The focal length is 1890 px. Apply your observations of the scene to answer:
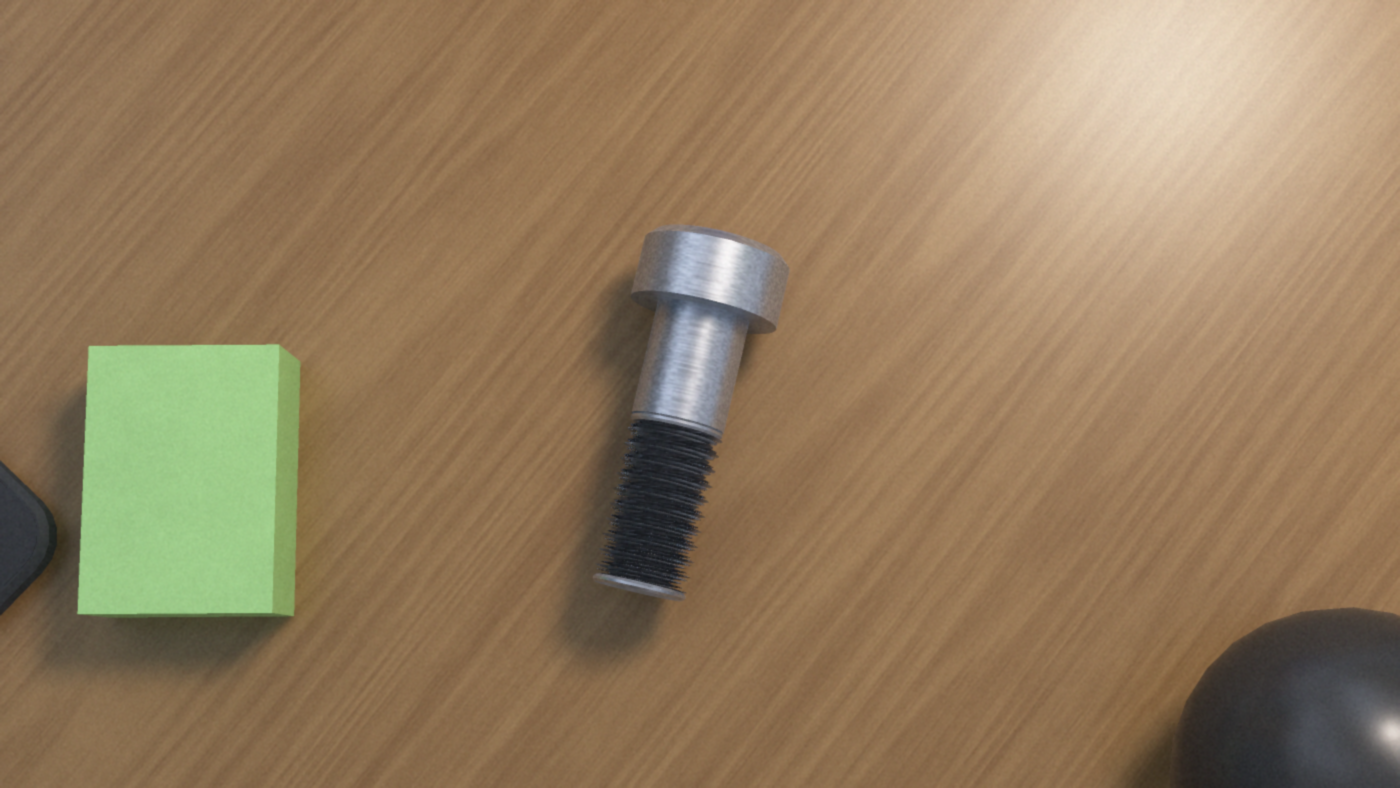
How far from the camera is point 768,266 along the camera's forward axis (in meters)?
0.382

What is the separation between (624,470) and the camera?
1.263 feet

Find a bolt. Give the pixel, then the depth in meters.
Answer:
[684,392], 0.379 meters

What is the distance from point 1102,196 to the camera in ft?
1.350

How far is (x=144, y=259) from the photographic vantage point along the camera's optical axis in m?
0.409

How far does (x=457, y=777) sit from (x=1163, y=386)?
17.1cm

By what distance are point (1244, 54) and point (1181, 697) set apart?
14.1 centimetres

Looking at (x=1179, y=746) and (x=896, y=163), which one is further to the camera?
(x=896, y=163)

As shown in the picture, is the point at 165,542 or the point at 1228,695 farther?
the point at 165,542

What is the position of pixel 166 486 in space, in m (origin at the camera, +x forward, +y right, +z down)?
(0.381, -0.107, 0.019)

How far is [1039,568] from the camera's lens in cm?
39.9

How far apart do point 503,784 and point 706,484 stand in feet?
0.250

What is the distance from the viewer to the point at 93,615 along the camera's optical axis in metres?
0.385

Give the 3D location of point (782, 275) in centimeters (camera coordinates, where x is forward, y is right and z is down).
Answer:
(38.7, 1.7, -2.4)

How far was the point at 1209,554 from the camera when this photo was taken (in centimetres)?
40.0

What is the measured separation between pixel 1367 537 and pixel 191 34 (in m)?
0.276

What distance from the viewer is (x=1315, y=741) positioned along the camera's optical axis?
0.333m
